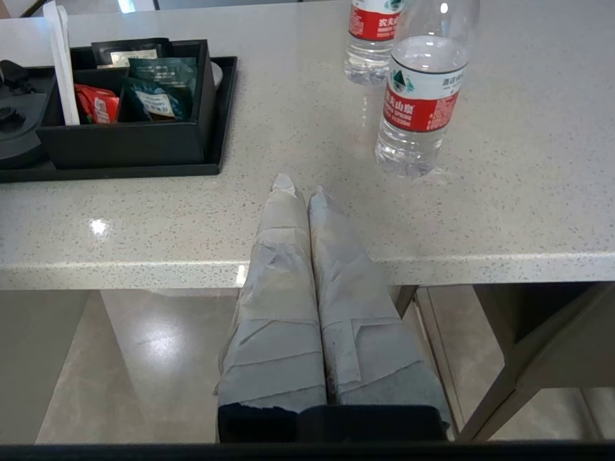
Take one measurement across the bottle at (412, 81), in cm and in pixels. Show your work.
True span ≈ 6.0 cm
Endpoints: (388, 75), (458, 92)
Span in pixels = √((458 − 388)² + (92 − 75)²) = 72 px
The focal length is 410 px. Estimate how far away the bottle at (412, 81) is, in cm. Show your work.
Distance from the camera = focal length × true span ÷ span in pixels = 410 × 6.0 ÷ 72 = 34.2 cm
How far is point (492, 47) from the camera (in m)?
0.576
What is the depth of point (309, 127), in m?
0.479
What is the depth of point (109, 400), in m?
1.211
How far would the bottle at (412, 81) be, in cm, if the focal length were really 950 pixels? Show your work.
Distance from the camera = focal length × true span ÷ span in pixels = 950 × 6.0 ÷ 72 = 79.2 cm
